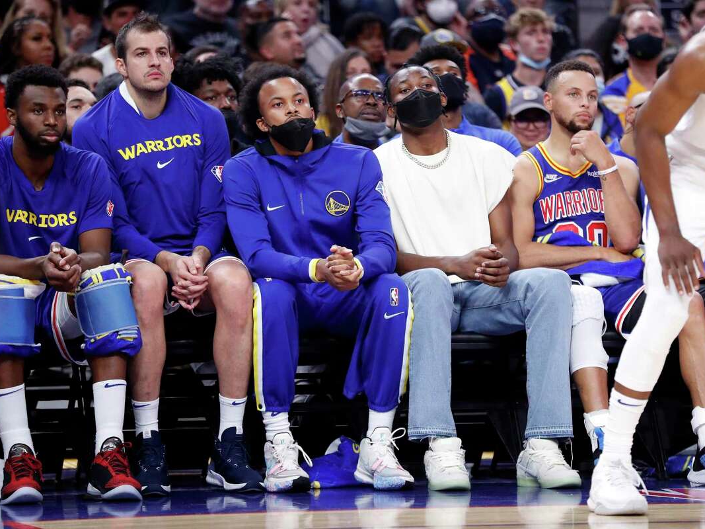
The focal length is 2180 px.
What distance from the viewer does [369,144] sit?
11601 millimetres

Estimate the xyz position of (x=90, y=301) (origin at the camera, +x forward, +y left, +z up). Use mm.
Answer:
(8499, 1023, -143)

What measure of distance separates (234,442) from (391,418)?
645mm

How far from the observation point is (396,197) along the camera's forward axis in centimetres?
1008

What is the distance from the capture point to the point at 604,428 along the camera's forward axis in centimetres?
827

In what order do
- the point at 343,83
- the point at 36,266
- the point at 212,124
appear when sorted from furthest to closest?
the point at 343,83 > the point at 212,124 > the point at 36,266

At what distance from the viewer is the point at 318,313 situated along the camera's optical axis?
9.31m

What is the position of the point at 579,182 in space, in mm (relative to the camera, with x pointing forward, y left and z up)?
(10438, -1087, 391)

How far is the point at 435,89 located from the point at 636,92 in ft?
18.4

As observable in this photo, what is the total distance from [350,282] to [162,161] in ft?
4.84

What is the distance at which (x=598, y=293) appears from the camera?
9415 millimetres

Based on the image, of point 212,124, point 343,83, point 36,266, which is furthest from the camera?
point 343,83

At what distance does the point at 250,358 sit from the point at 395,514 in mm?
1905

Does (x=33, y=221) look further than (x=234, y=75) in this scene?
No

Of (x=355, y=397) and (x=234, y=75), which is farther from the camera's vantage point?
(x=234, y=75)

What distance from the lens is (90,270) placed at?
8609mm

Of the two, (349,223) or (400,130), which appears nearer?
(349,223)

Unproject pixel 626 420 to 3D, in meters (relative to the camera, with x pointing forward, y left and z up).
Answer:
(7.10, -0.89, -0.51)

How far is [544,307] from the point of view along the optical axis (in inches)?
355

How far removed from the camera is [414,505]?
7.61 m

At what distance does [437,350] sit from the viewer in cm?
882

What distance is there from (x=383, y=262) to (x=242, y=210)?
717mm

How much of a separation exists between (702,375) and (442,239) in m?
1.52
